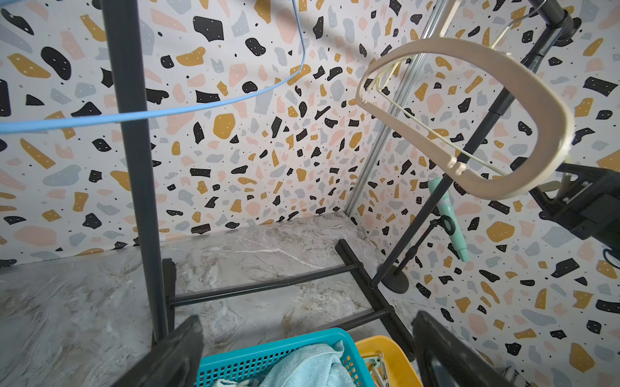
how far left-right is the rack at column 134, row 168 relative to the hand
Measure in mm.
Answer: Should be 169 millimeters to the left.
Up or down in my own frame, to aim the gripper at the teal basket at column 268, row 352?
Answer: It's down in the gripper's frame.
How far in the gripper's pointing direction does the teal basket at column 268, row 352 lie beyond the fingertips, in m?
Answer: Around 0.172 meters to go.
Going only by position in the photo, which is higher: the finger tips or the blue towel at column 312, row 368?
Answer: The finger tips are higher in the photo.
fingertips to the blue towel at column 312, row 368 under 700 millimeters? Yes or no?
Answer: Yes.
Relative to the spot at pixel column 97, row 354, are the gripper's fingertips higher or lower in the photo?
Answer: In the photo, the gripper's fingertips appear higher than the spot at pixel column 97, row 354.
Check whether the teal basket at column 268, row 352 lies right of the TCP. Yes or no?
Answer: No.
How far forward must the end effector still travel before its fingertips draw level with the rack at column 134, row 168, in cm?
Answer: That'd be 14.3 centimeters.
